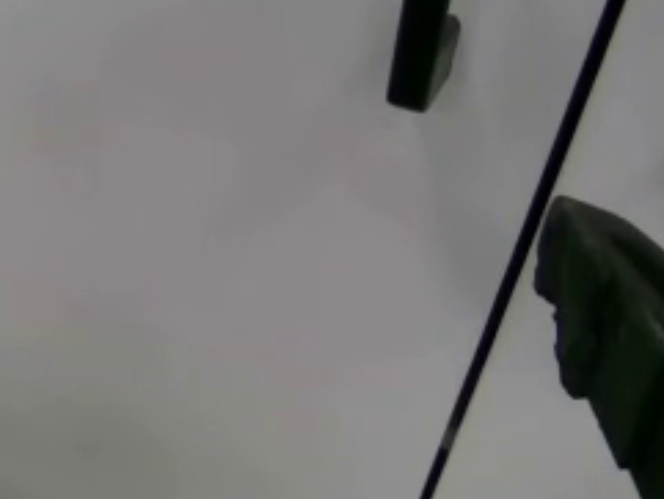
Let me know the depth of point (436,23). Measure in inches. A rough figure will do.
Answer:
8 in
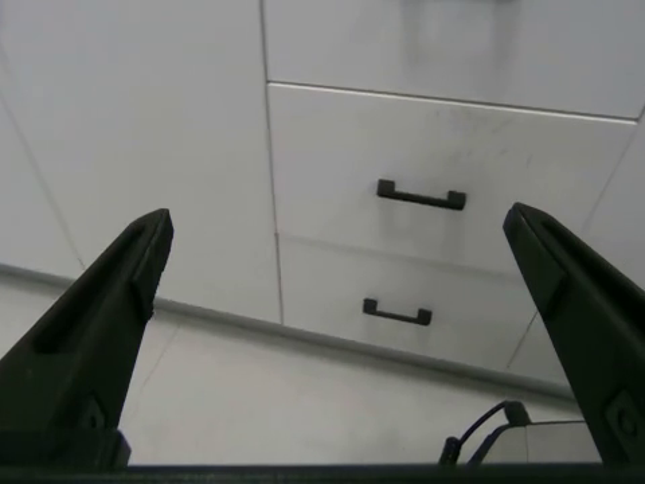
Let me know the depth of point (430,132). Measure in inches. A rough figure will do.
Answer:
19 in
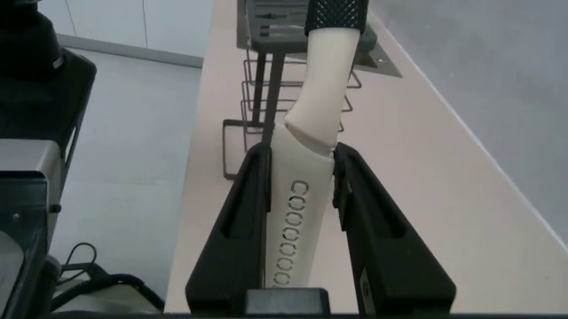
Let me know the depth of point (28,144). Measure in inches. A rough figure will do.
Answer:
13 in
